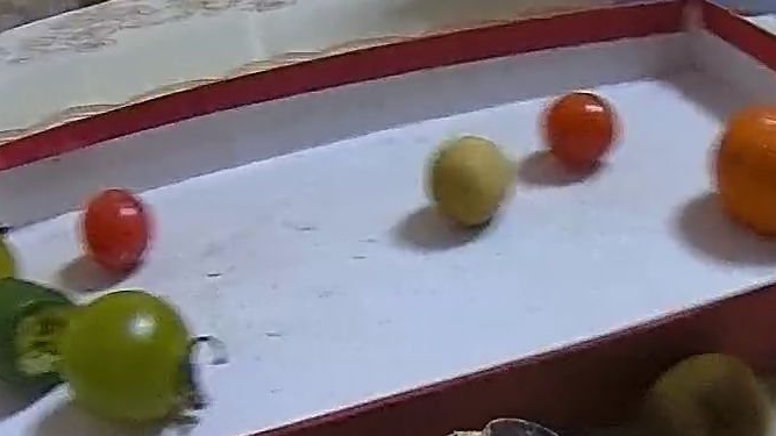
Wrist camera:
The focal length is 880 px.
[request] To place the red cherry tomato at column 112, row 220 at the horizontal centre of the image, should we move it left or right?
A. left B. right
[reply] B
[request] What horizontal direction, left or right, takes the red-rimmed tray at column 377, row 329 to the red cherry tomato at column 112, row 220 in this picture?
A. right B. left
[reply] B
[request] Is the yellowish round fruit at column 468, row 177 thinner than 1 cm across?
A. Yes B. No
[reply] B
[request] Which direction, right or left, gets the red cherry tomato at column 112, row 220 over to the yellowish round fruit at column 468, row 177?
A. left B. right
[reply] B
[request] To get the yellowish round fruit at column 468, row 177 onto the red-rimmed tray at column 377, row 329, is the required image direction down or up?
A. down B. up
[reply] A
